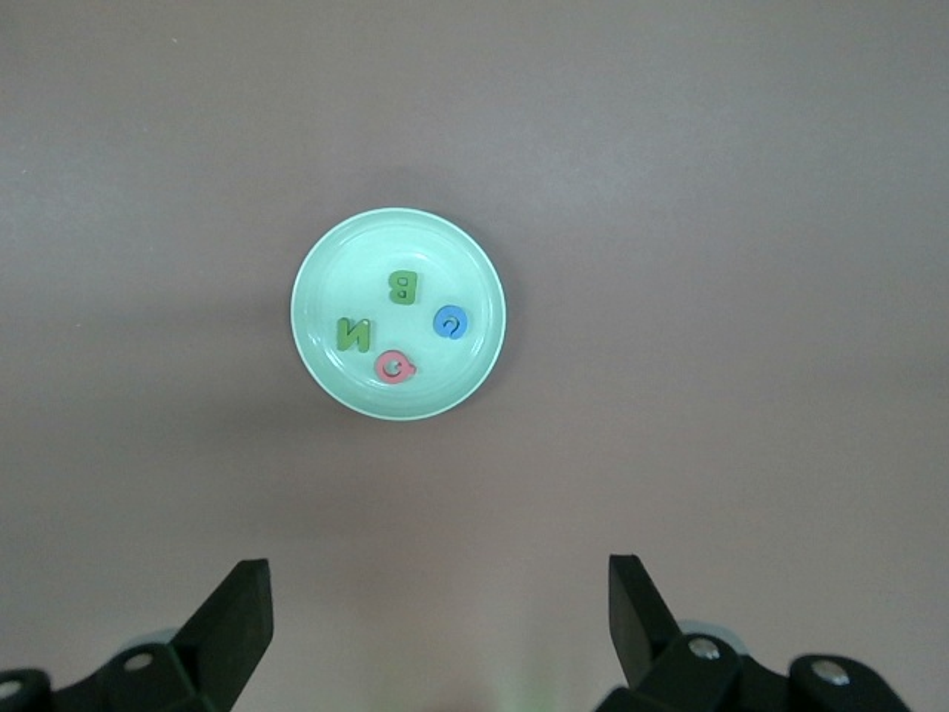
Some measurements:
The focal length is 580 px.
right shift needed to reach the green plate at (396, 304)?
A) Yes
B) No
B
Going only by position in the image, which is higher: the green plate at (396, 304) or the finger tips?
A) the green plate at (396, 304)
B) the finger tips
A
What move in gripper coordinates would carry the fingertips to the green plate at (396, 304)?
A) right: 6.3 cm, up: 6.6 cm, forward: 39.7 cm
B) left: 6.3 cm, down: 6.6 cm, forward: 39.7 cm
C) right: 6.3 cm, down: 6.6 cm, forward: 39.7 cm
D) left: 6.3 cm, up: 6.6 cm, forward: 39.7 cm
D
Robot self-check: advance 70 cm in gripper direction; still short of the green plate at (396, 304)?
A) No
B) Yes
A
